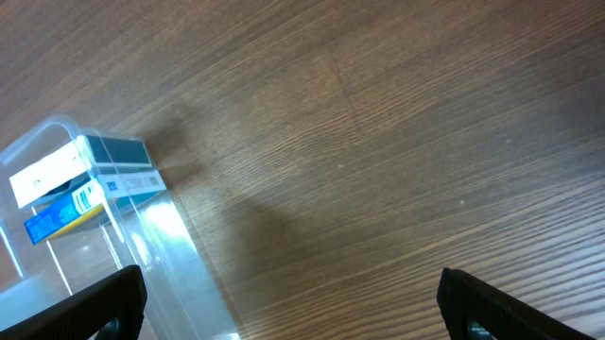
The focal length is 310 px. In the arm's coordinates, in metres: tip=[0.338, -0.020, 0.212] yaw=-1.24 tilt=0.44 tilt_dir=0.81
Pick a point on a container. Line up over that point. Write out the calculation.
Container: pixel (137, 235)
Where the gripper would land: (347, 194)
Gap right in the image: about -0.206 m
Gap up in the image: about -0.043 m
Image right, in the arm's axes = (cos(yaw), sin(yaw)) = (cos(-1.24), sin(-1.24)) = (0.325, -0.946)
Image up, in the arm's axes = (-sin(yaw), cos(yaw)) = (0.946, 0.325)
Move = gap right * image right + gap up * image up = -0.206 * (0.325, -0.946) + (-0.043) * (0.946, 0.325) = (-0.108, 0.181) m
New position = tip + move = (0.338, -0.020) + (-0.108, 0.181) = (0.230, 0.161) m
Distance to move = sqrt((-0.108)^2 + 0.181^2) = 0.211 m
Lined up before the move (within 0.02 m)? 0.211 >= 0.02, so no
